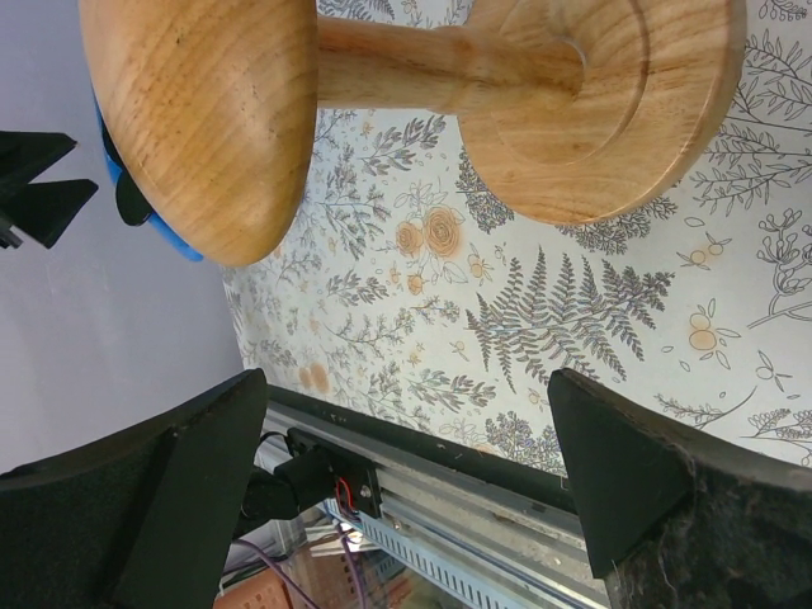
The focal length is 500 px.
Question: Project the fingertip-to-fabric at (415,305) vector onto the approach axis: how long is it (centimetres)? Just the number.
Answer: 19.6

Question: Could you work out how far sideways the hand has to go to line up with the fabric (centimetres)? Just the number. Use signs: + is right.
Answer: +0.4

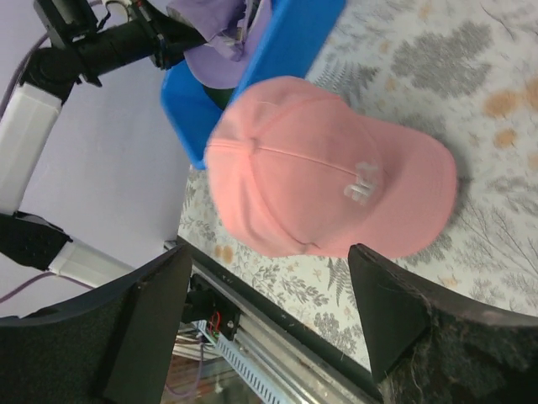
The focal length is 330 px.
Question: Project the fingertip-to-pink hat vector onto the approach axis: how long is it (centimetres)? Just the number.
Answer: 11.1

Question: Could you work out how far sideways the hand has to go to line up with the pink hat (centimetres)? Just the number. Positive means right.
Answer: +3.4

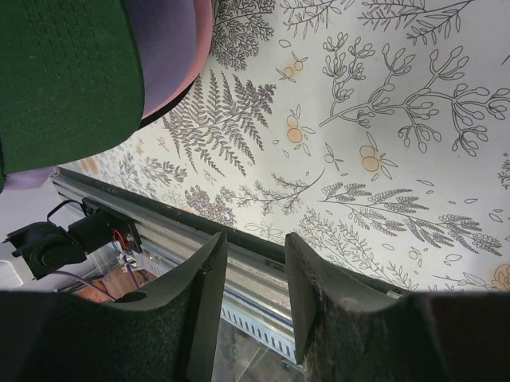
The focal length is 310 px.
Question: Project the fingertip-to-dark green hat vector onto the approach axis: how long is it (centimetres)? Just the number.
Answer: 4.2

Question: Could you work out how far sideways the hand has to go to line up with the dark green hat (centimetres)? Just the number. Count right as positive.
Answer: -8.0

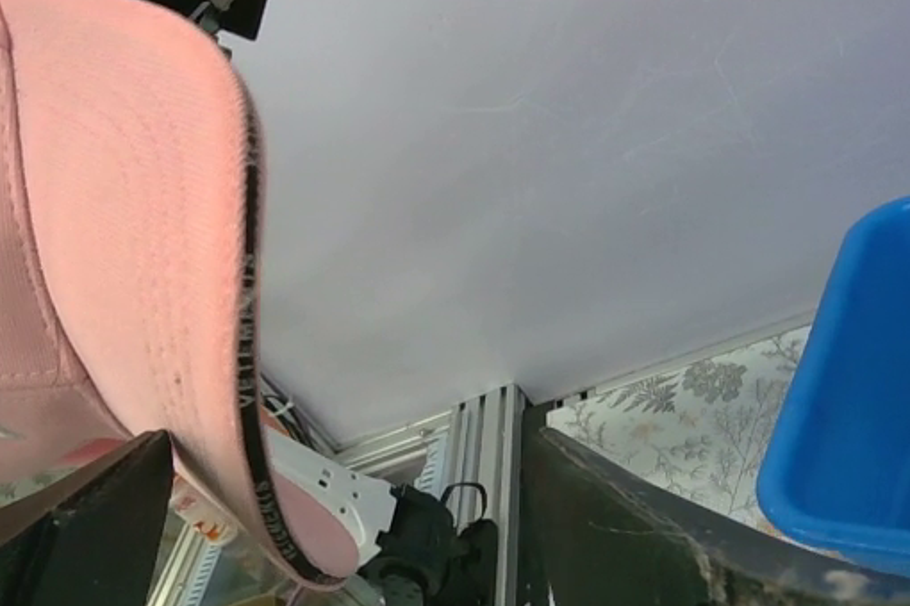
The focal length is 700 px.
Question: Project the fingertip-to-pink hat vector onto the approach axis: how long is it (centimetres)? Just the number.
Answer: 5.9

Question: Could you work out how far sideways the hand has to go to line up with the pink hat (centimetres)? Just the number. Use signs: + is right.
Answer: -7.8

